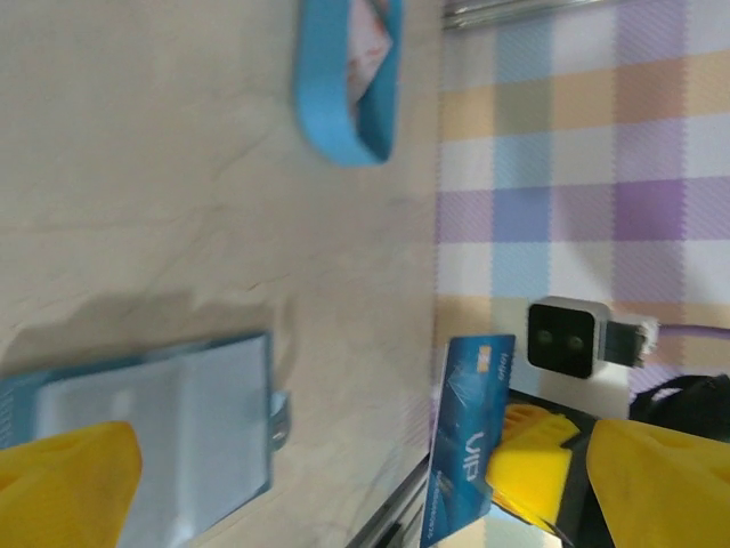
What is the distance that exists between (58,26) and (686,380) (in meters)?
0.404

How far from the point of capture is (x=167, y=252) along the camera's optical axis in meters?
0.218

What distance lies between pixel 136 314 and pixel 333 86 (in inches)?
7.53

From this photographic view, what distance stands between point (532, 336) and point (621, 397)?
0.192 ft

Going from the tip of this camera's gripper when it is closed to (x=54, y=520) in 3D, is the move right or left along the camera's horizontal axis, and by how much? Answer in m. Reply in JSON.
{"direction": "left", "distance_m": 0.048}

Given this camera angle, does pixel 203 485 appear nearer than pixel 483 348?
No

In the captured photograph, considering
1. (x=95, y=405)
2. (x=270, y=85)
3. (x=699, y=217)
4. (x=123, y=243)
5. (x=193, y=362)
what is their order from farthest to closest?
(x=699, y=217) → (x=270, y=85) → (x=193, y=362) → (x=123, y=243) → (x=95, y=405)

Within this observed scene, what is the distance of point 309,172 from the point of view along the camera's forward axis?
1.120ft

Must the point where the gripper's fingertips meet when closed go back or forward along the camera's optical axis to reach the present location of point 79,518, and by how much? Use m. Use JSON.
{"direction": "back", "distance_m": 0.018}

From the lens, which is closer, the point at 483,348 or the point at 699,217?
the point at 483,348

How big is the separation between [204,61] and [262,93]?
0.052 m

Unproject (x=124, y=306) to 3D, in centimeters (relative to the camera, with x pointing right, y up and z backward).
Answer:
(-10.4, -1.4, -19.8)

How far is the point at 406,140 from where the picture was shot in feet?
1.813

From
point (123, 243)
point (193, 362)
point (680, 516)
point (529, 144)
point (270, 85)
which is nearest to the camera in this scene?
point (680, 516)

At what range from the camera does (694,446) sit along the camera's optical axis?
0.075m

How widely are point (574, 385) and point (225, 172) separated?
0.789 feet

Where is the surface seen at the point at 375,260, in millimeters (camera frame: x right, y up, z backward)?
(18, 15, -467)

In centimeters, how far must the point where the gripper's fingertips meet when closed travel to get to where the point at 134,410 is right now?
14.0

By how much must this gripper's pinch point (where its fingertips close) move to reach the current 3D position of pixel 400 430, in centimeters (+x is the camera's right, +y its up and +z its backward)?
(5.2, -15.7, -46.1)

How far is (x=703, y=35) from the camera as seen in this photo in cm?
63.3

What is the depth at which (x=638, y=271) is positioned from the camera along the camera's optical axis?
2.144ft

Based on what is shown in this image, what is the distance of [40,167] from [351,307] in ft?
0.938

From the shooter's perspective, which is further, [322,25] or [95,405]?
[322,25]

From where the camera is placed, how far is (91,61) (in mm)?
181

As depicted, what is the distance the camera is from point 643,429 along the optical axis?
0.271 feet

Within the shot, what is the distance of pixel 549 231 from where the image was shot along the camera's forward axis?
70.5 centimetres

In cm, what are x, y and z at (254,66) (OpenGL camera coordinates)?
(-6.5, 13.0, -27.8)
